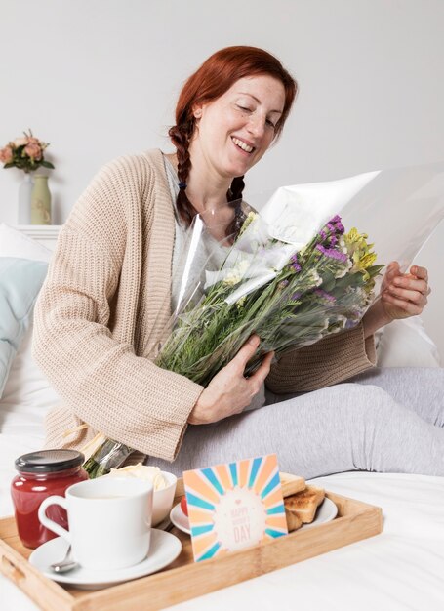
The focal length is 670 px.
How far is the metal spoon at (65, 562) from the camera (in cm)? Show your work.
Edges: (51, 571), (74, 561)
Actual span across the line of sight ~ 2.9 cm
Span in pixels = sqrt((74 - 51)**2 + (571 - 561)**2) = 25 px
Distance = focal length * actual span / span in pixels = 670 * 2.9 / 25 = 77.7 cm
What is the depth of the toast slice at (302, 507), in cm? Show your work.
Edges: (323, 490), (298, 519)
Actual span across the line of sight ~ 5.3 cm
Span in pixels = sqrt((323 - 298)**2 + (519 - 490)**2) = 38 px
Distance = focal length * actual span / span in pixels = 670 * 5.3 / 38 = 93.4 cm
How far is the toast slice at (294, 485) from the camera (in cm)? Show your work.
Edges: (281, 485), (306, 485)
Actual span across the line of sight ~ 3.7 cm
Span in pixels = 306 - 281 = 25 px
Distance = focal length * actual span / span in pixels = 670 * 3.7 / 25 = 99.2 cm
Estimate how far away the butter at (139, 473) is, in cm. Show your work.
Edges: (112, 468), (164, 488)
Actual span across the line of sight ~ 7.9 cm
Span in pixels = sqrt((164 - 112)**2 + (488 - 468)**2) = 56 px
Distance = focal length * actual span / span in pixels = 670 * 7.9 / 56 = 94.5 cm
